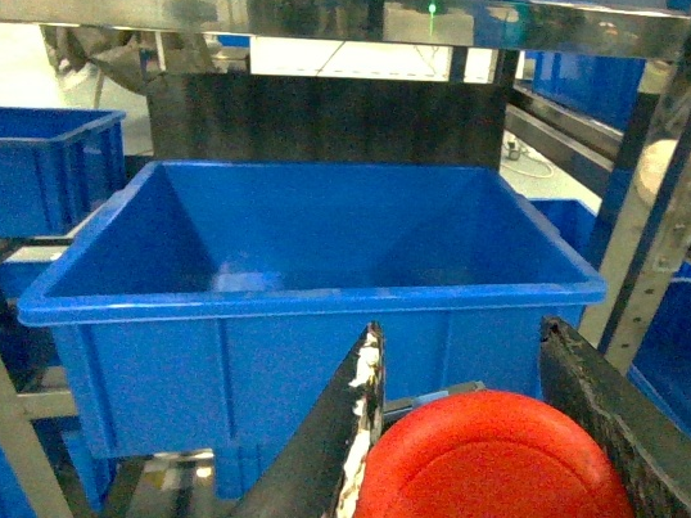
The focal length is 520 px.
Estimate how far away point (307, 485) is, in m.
0.061
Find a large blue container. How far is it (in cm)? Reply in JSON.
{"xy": [262, 264], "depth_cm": 73.3}
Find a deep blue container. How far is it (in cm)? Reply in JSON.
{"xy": [61, 158], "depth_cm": 82.0}
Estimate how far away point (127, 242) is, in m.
0.528
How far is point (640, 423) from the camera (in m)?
0.068
